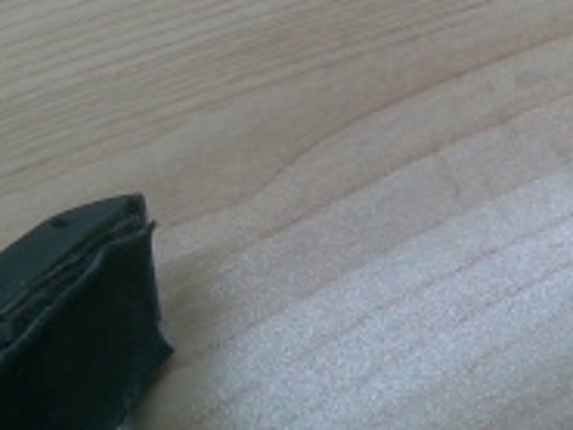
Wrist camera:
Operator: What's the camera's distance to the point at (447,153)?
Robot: 10.6 cm
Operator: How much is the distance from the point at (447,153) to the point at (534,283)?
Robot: 2.5 cm
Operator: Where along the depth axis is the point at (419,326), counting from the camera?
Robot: 9.6 cm
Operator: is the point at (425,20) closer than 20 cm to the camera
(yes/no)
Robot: Yes
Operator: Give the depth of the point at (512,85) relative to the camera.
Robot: 10.9 cm
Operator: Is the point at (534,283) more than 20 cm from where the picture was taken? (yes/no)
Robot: No
